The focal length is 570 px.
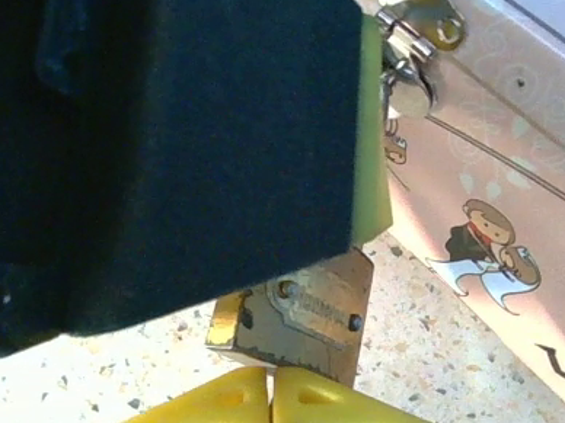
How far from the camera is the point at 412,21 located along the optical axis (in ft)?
0.369

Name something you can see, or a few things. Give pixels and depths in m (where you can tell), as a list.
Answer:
- clasp (415, 5): 0.110 m
- pink tin (554, 138)

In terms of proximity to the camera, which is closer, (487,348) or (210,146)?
(210,146)

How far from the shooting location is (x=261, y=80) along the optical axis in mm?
68

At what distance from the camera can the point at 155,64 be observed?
0.195 ft

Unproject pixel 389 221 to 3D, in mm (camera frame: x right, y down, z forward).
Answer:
(15, 1, 83)

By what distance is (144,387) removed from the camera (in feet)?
0.522

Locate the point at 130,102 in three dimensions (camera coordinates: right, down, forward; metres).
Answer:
(-0.016, -0.012, 0.059)

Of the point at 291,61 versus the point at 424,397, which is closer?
the point at 291,61

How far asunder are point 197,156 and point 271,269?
0.053ft

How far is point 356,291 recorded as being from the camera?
10.7cm

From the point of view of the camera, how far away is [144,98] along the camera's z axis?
0.059m

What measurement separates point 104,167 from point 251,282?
0.068 feet

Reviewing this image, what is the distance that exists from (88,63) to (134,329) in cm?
11.9

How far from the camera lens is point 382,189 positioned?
82 millimetres

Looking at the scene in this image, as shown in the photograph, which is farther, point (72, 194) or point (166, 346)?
point (166, 346)

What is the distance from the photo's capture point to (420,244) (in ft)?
0.556

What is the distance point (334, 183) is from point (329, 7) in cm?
2.4
